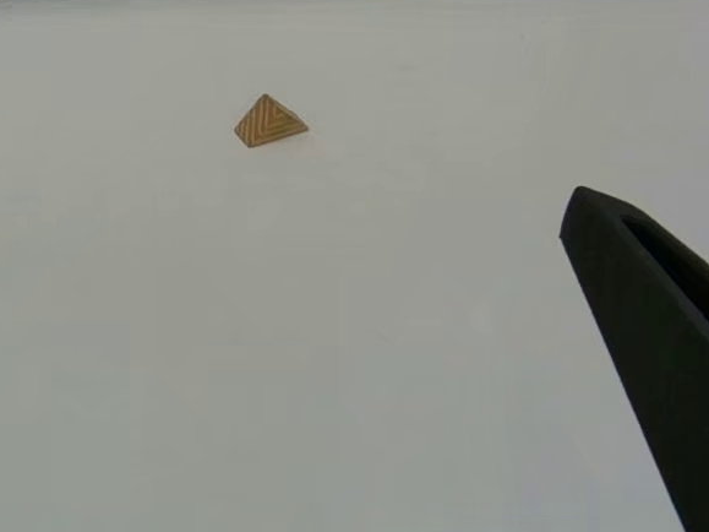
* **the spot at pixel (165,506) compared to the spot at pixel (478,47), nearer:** spot at pixel (165,506)
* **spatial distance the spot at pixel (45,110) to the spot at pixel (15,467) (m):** 0.30
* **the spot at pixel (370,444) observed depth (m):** 0.38
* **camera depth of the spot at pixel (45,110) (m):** 0.55
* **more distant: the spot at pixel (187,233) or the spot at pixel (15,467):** spot at pixel (187,233)
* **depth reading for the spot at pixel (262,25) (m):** 0.66
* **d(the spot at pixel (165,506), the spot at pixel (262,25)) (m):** 0.45
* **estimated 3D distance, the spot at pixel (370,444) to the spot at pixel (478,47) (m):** 0.39
